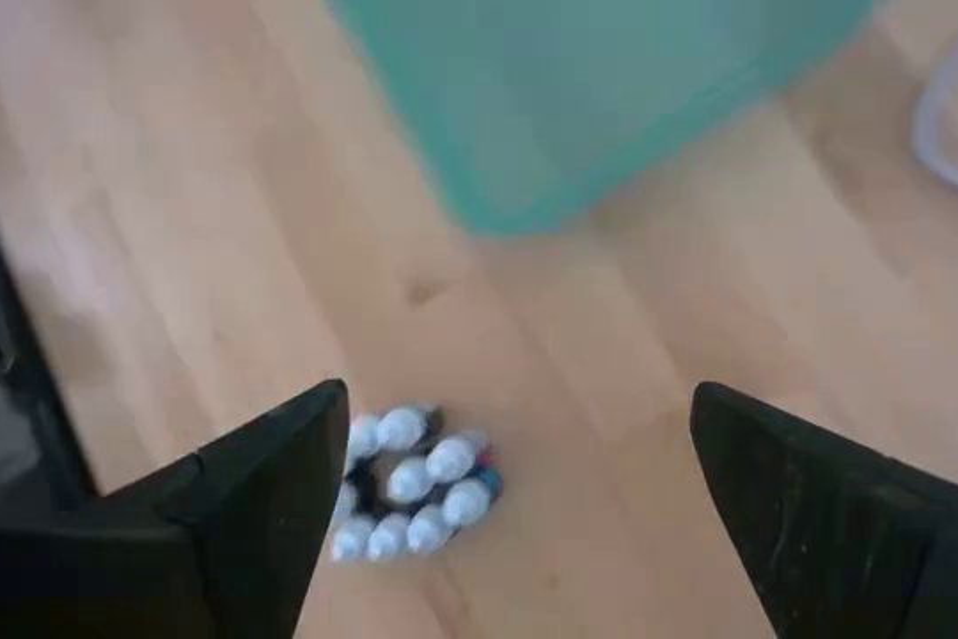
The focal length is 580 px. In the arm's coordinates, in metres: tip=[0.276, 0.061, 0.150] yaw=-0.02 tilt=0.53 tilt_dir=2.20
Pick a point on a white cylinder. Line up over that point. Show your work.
White cylinder: at (453, 455)
Spot straight below the gripper: (615, 381)
Gap right in the picture ≈ -0.062 m
Gap up in the picture ≈ -0.030 m
Picture right, in the arm's axes = (cos(yaw), sin(yaw)) = (cos(-0.02), sin(-0.02)) = (1.000, -0.020)
Picture up, in the arm's axes = (-sin(yaw), cos(yaw)) = (0.020, 1.000)
Move = gap right × picture right + gap up × picture up = -0.062 × (1.000, -0.020) + (-0.030) × (0.020, 1.000) = (-0.063, -0.029) m
New position = tip + move = (0.276, 0.061) + (-0.063, -0.029) = (0.213, 0.032) m
Length of the move = √((-0.063)² + (-0.029)²) = 0.069 m
Lined up before moving (within 0.02 m)? 0.069 ≥ 0.02, so no
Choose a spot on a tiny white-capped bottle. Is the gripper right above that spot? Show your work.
Tiny white-capped bottle: at (352, 538)
Spot straight below the gripper: (615, 381)
Gap right in the picture ≈ -0.111 m
Gap up in the picture ≈ -0.070 m
Picture right, in the arm's axes = (cos(yaw), sin(yaw)) = (cos(-0.02), sin(-0.02)) = (1.000, -0.020)
Picture up, in the arm's axes = (-sin(yaw), cos(yaw)) = (0.020, 1.000)
Move = gap right × picture right + gap up × picture up = -0.111 × (1.000, -0.020) + (-0.070) × (0.020, 1.000) = (-0.112, -0.068) m
New position = tip + move = (0.276, 0.061) + (-0.112, -0.068) = (0.164, -0.007) m
Length of the move = √((-0.112)² + (-0.068)²) = 0.131 m
Lined up (within 0.02 m)? 0.131 ≥ 0.02, so no
